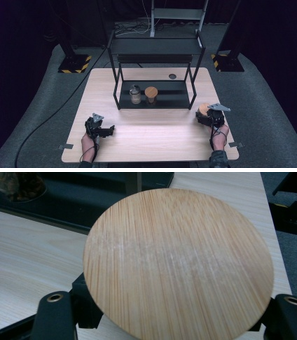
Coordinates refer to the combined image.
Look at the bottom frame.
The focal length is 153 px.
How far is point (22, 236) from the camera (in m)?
0.207
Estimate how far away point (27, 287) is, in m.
0.165
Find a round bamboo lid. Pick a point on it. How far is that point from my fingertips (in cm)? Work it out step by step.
Where the fingertips would meet: at (160, 264), depth ≈ 11.2 cm
Round bamboo lid: at (178, 264), depth ≈ 6.7 cm
Ahead = object depth - fingertip depth = 6.7 - 11.2 = -4.5 cm
Right of the fingertips ≈ 0.5 cm
Down from the fingertips ≈ -0.3 cm
Total distance = √(ahead² + right² + down²) = √((-4.5)² + 0.5² + (-0.3)²) = 4.5 cm
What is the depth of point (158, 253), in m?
0.070
